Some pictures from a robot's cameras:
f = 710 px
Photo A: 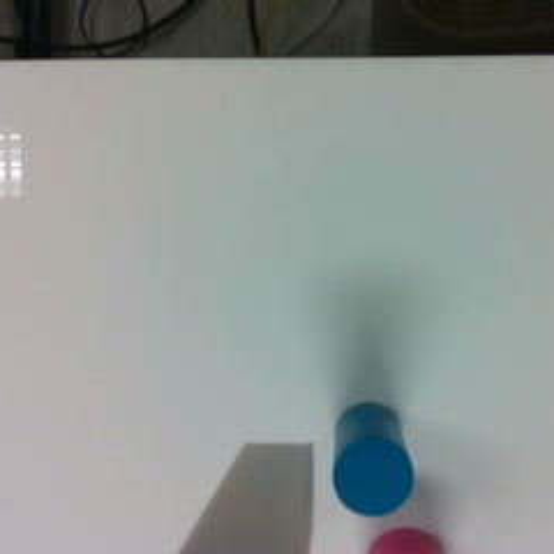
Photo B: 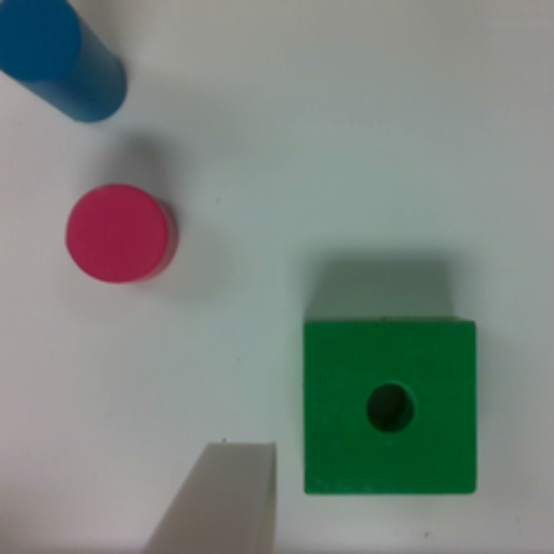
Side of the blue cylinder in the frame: left.
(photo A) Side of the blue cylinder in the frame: right.
